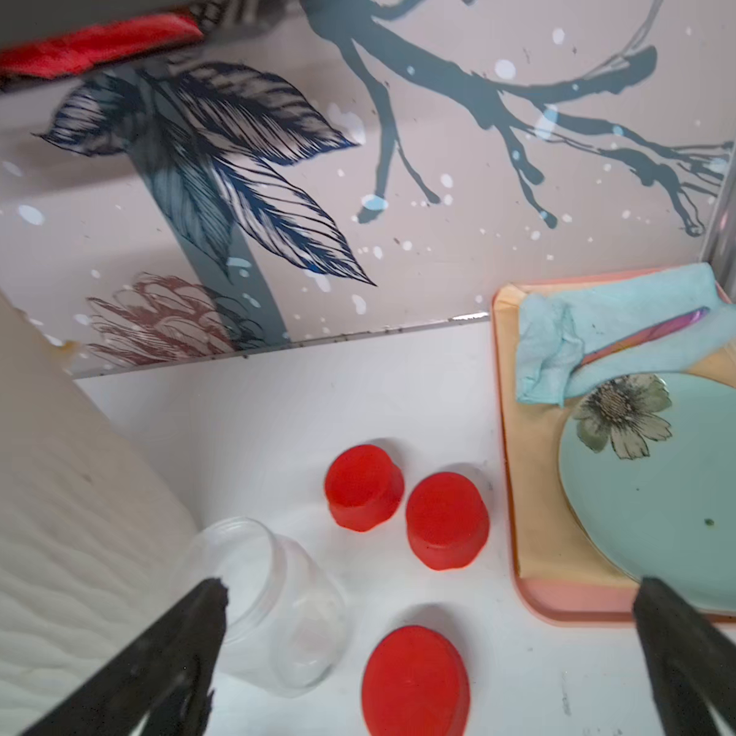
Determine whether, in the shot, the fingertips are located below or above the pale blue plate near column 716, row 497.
below
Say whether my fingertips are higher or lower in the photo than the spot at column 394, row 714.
higher
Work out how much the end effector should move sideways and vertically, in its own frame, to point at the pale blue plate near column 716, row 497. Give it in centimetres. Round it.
22 centimetres right, 14 centimetres down
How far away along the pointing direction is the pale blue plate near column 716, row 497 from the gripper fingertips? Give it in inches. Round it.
7 inches
